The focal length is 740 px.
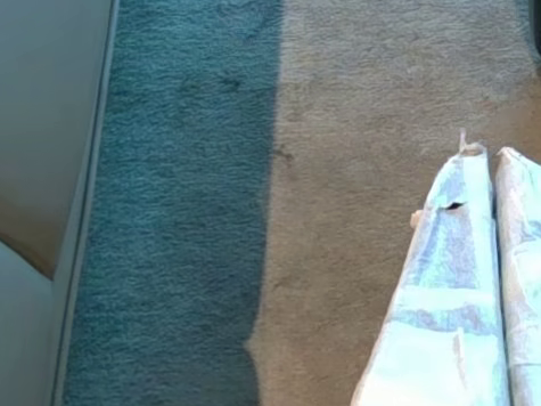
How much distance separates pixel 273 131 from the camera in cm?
83.1

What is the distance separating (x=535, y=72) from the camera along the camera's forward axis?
79.5 cm

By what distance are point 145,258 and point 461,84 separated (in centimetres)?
38.9

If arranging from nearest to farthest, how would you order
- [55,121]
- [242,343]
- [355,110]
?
[55,121] → [242,343] → [355,110]

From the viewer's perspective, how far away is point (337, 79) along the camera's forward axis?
84.1cm

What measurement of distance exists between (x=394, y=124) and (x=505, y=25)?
18.2 cm

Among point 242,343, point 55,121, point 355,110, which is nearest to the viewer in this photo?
point 55,121

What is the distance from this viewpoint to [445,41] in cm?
83.3

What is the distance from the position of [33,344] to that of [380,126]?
0.418m

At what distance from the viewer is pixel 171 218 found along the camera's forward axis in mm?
815

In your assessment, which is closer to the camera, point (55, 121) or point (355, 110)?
point (55, 121)

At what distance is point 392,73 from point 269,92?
141mm

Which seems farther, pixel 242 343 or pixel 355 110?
pixel 355 110

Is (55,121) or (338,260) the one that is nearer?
(55,121)

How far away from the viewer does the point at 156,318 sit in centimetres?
77.5

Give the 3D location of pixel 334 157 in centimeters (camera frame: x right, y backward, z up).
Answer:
(7.2, -80.4, 4.8)

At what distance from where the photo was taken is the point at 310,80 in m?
0.848

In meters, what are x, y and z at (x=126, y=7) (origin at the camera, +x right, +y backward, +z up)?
(-0.165, -0.935, 0.233)

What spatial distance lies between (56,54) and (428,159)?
38.2cm

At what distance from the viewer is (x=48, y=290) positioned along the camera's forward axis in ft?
1.963

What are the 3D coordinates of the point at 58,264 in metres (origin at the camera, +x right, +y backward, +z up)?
(-0.159, -0.616, -0.048)

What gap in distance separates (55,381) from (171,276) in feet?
0.679

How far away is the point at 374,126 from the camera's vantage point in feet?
2.653
